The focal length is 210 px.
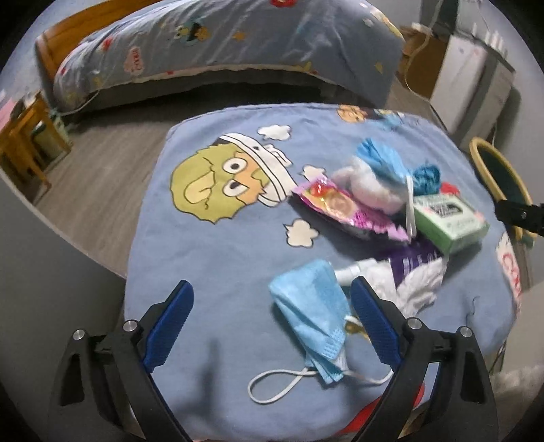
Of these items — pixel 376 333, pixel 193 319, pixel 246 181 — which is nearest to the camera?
pixel 376 333

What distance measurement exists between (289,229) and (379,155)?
11.1 centimetres

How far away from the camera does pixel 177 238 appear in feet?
0.612

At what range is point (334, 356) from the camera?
0.361ft

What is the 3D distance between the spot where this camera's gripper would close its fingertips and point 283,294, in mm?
15

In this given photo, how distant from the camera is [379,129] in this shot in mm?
280

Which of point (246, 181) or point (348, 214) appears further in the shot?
point (246, 181)

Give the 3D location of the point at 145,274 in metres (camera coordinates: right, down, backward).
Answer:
(-0.120, 0.047, -0.168)

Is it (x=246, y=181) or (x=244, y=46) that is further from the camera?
(x=244, y=46)

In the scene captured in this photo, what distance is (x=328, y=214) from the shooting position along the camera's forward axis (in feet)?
0.609

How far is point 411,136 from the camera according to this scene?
0.889ft

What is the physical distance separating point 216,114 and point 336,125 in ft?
0.609

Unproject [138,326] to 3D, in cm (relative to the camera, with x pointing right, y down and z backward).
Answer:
(-5.4, 4.1, -6.4)

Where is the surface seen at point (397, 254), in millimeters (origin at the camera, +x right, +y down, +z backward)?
(103, 25, -150)

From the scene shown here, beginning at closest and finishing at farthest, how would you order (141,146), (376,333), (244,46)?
(376,333)
(244,46)
(141,146)

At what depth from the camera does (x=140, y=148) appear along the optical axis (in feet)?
2.068

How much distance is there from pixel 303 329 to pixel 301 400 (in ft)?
0.208

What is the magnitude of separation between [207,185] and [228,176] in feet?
0.083

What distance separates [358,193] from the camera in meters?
0.179

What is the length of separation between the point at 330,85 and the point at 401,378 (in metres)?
0.662

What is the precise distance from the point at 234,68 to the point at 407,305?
72.1cm

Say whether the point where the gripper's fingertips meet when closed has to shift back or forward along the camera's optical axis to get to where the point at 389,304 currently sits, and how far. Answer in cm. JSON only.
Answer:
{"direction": "back", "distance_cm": 5.0}

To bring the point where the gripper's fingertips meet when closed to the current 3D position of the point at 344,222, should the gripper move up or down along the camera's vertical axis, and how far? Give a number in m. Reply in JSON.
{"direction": "up", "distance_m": 0.037}

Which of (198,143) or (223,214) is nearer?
(223,214)

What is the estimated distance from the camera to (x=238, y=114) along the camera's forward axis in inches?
11.36

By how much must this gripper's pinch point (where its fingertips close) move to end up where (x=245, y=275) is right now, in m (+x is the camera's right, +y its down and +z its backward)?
(-0.022, 0.008, -0.040)

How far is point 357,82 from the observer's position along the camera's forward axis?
1.485ft
